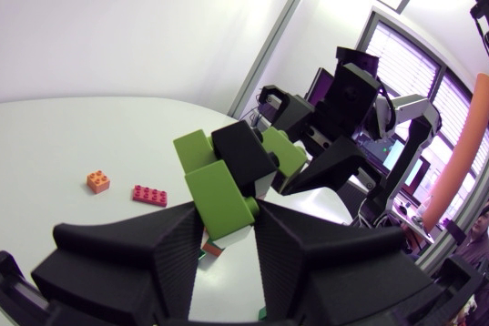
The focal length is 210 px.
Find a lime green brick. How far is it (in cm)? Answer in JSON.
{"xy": [229, 212], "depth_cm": 8.4}
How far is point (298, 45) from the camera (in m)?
1.945
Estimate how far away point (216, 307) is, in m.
0.220
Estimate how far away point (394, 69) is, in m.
1.569
